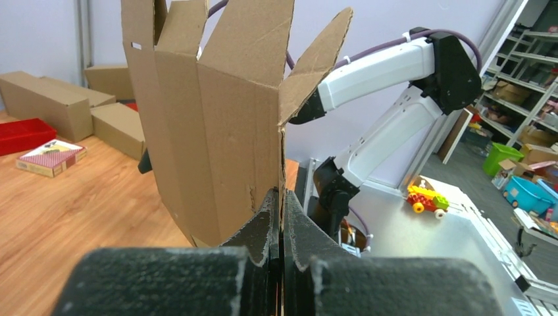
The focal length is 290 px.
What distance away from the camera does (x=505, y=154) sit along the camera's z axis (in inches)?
143.26

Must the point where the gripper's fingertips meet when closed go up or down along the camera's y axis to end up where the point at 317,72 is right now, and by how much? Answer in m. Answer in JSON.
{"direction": "up", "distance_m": 0.056}

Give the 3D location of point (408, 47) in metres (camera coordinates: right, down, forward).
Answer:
(0.184, -0.167, 0.417)

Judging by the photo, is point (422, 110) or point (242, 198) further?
point (422, 110)

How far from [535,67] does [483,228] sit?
450.5 centimetres

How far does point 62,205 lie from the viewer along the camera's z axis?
1.541 feet

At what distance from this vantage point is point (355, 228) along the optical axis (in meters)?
0.645

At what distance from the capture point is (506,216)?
9.318 feet

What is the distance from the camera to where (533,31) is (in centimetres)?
392.7

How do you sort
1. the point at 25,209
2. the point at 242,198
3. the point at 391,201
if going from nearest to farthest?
the point at 242,198
the point at 25,209
the point at 391,201

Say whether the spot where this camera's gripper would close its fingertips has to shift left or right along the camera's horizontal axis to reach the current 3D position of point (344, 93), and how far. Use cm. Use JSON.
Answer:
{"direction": "right", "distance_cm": 9.4}

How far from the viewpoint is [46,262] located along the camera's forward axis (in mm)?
384

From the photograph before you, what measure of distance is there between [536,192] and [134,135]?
379.1cm

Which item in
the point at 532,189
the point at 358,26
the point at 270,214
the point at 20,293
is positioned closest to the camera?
the point at 270,214

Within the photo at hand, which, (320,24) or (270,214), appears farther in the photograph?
(320,24)

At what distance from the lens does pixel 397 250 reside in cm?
62.0

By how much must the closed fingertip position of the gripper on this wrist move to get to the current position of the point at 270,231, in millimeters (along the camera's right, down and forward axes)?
(-3, 5, -59)

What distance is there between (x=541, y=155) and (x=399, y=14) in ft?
12.988

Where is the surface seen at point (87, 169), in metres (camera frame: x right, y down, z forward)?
(-0.393, 0.018, 0.562)

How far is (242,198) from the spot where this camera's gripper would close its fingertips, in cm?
3.1

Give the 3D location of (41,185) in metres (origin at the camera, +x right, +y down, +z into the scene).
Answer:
(-0.427, 0.043, 0.494)

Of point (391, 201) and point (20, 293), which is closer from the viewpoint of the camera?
point (20, 293)

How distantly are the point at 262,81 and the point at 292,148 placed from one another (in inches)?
29.79

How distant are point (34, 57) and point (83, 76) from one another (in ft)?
0.512

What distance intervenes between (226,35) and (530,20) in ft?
18.008

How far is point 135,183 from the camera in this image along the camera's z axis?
566mm

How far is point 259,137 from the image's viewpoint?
14.3 cm
